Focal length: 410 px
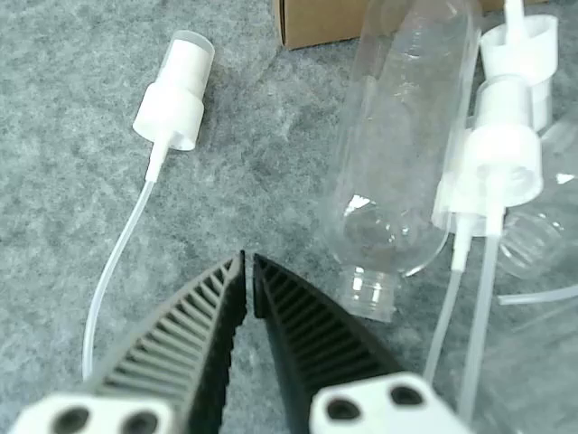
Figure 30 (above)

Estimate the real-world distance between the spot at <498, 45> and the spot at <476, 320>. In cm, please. About 9.3cm apart.
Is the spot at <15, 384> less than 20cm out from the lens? Yes
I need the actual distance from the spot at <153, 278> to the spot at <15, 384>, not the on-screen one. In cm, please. It's about 5.7cm.
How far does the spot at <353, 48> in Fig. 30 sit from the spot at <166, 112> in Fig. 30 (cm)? roughly 8.2cm
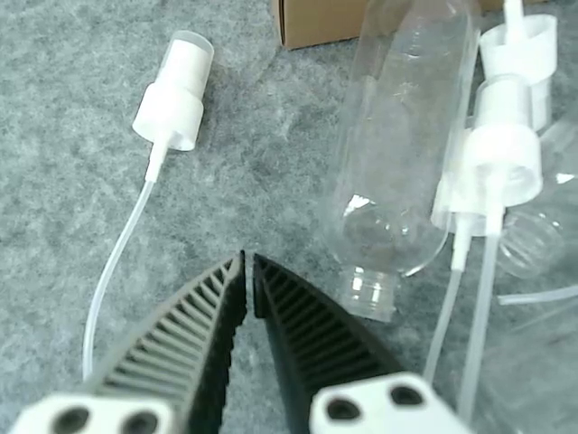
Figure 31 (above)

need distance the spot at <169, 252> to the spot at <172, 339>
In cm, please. 5.8cm or so.
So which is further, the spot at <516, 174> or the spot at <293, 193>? That would be the spot at <293, 193>.
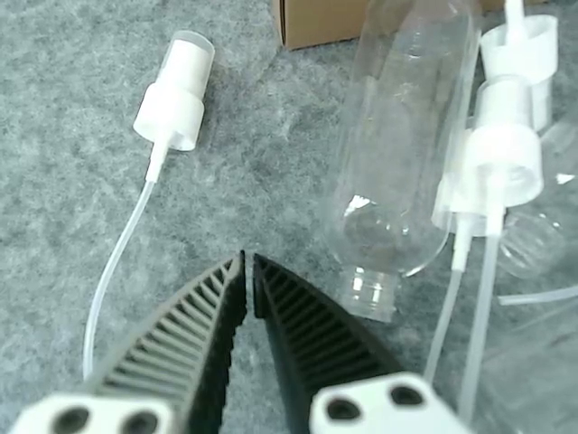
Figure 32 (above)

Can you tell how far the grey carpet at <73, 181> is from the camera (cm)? 15.7cm, roughly.
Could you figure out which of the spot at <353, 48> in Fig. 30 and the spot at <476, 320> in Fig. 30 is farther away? That's the spot at <353, 48> in Fig. 30.
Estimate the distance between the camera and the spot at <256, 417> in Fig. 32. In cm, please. That's 13.1cm.
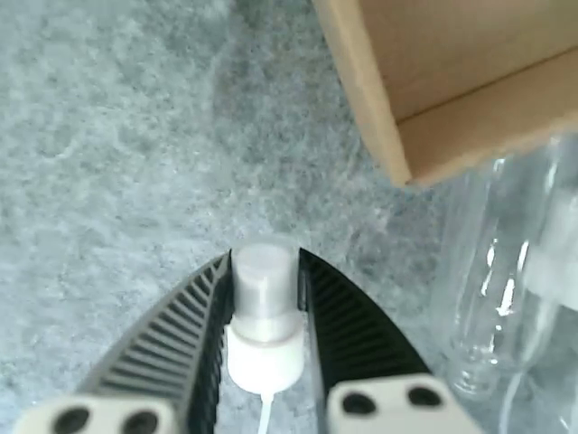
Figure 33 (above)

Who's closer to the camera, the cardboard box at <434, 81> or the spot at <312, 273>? The spot at <312, 273>, by the look of it.
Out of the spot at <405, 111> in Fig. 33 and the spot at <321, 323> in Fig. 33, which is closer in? It looks like the spot at <321, 323> in Fig. 33 is nearer.
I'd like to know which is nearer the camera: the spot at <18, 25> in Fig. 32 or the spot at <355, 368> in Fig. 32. It looks like the spot at <355, 368> in Fig. 32 is nearer.
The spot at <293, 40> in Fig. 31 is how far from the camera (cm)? Depth: 16.3cm.
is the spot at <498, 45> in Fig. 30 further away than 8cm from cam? Yes
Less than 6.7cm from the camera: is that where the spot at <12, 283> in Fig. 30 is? No
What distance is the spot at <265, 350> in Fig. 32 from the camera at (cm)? About 13.7cm from the camera.
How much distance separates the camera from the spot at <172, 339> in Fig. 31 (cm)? About 9.4cm.
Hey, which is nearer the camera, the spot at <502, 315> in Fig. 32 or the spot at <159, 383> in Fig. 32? The spot at <159, 383> in Fig. 32 is nearer the lens.
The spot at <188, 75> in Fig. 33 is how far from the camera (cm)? About 14.6cm.
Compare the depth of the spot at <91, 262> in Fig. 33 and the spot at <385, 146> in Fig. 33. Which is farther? The spot at <91, 262> in Fig. 33 is further.
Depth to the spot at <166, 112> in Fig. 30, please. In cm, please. Estimated at 14.2cm.
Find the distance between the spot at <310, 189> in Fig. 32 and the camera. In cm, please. Close to 15.3cm.
